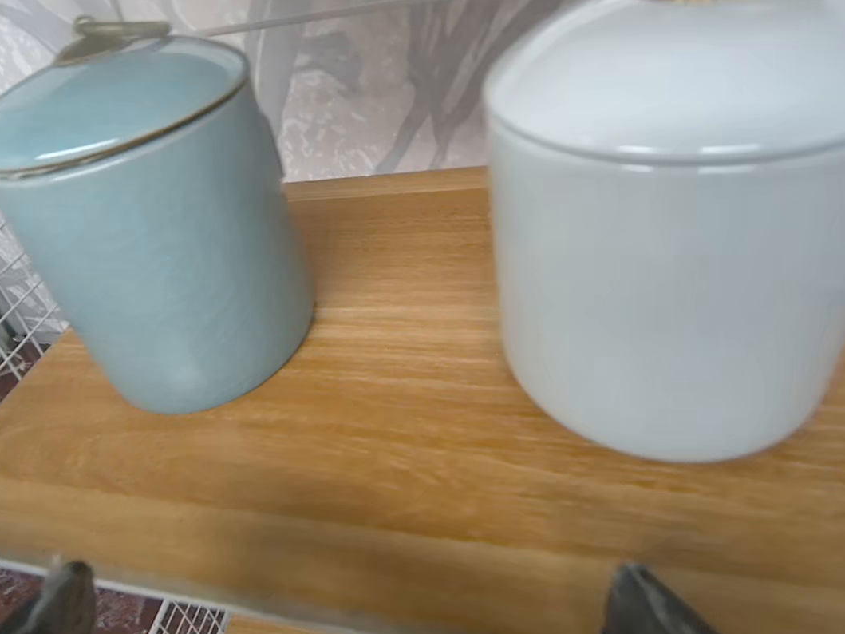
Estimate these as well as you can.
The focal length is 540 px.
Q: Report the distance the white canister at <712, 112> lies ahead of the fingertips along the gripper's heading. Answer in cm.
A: 2.1 centimetres
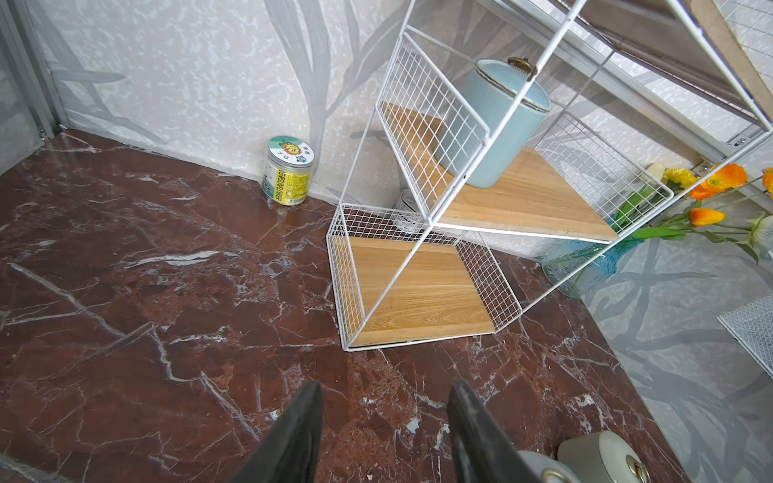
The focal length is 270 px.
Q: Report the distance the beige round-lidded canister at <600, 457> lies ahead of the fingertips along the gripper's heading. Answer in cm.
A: 13.3 centimetres
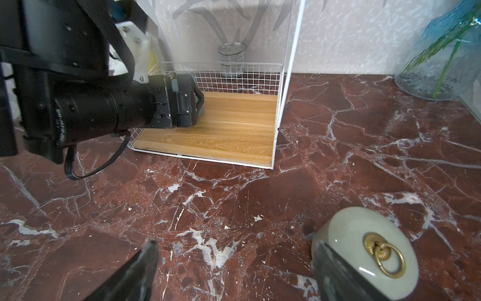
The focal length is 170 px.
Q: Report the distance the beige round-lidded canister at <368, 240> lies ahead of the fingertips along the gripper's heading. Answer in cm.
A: 4.4 centimetres
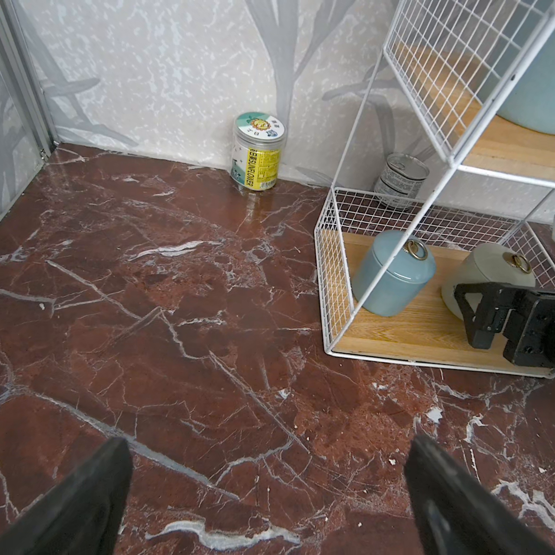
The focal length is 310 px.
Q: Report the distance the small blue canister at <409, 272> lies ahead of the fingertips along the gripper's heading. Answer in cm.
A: 24.5 centimetres
